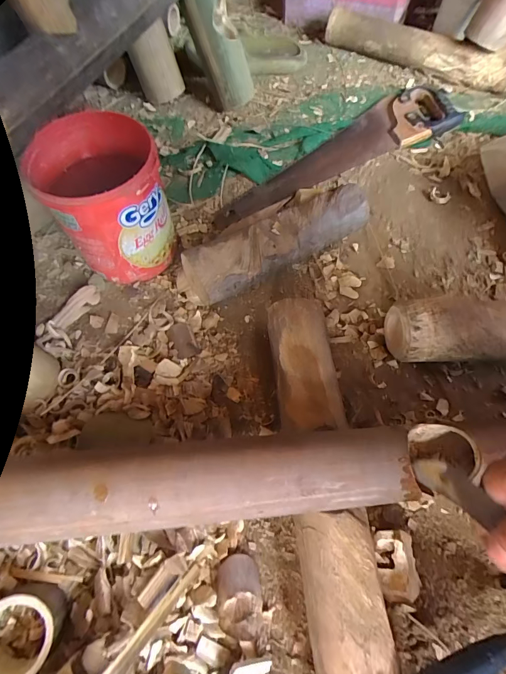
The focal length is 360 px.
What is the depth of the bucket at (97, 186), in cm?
46.1
